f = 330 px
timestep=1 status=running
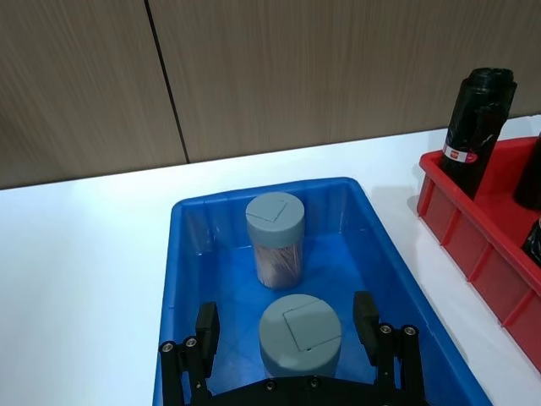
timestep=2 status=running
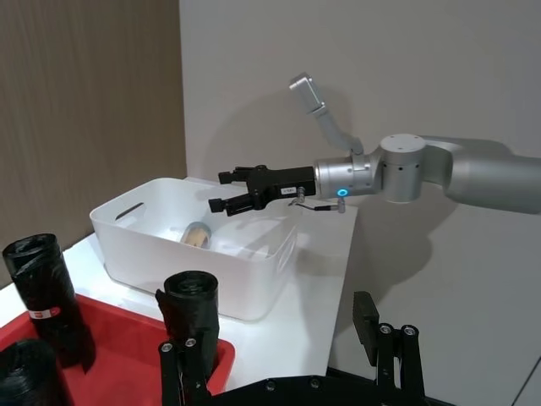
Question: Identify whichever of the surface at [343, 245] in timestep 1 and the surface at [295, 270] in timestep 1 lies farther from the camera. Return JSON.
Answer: {"estimate": "surface at [343, 245] in timestep 1"}

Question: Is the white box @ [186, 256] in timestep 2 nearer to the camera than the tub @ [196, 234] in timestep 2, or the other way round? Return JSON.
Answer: {"estimate": "white box"}

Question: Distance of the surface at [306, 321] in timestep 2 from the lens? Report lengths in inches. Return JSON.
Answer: {"estimate_in": 18.9}

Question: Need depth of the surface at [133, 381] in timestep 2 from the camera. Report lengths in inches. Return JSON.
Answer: {"estimate_in": 14.6}

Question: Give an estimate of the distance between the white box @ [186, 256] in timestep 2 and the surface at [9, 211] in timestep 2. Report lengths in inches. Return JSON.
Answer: {"estimate_in": 11.4}

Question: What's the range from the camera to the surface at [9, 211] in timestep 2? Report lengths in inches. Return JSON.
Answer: {"estimate_in": 19.5}

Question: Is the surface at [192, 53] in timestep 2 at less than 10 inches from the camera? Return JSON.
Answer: {"estimate": false}

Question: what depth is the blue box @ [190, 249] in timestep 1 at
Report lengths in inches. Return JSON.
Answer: {"estimate_in": 12.0}

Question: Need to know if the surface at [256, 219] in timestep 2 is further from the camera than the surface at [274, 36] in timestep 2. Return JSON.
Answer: {"estimate": false}

